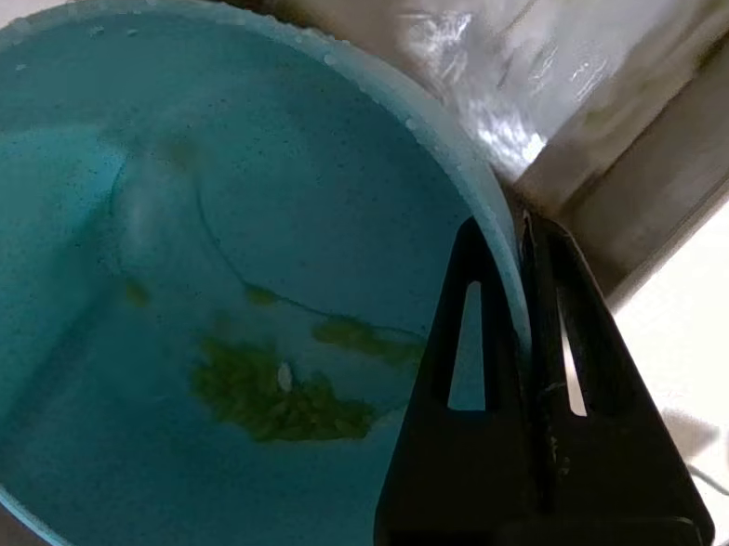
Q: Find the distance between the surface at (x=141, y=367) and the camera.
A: 0.16 meters
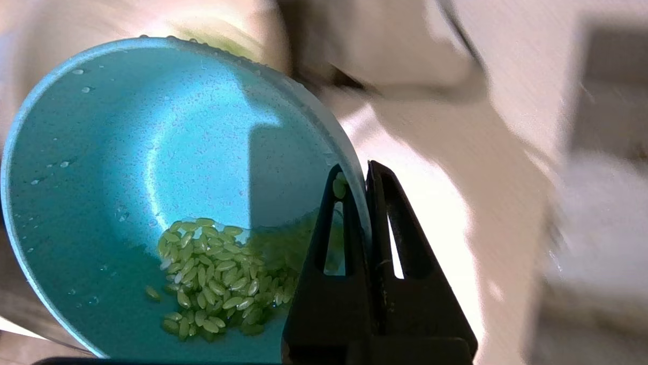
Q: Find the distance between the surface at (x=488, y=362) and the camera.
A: 0.40 meters
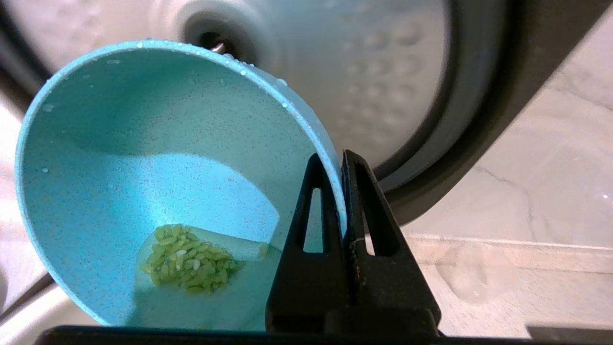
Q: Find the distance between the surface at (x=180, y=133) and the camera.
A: 0.14 meters
